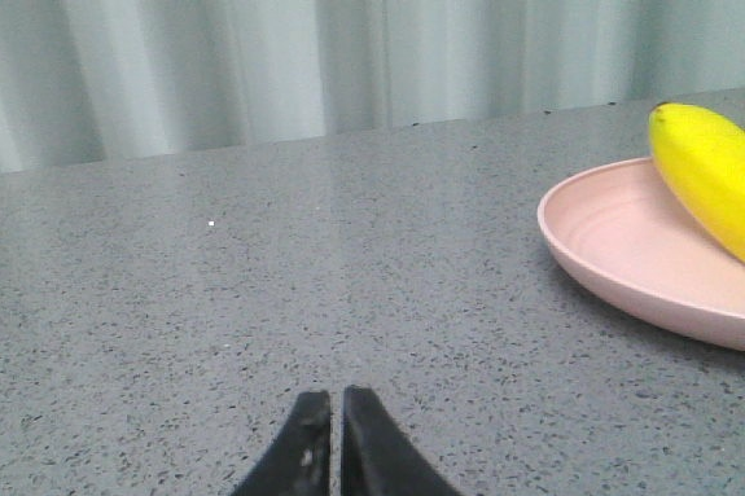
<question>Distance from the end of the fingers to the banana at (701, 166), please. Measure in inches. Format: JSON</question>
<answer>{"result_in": 10.6}</answer>
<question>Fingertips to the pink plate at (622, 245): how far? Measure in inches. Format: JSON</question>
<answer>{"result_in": 10.3}</answer>
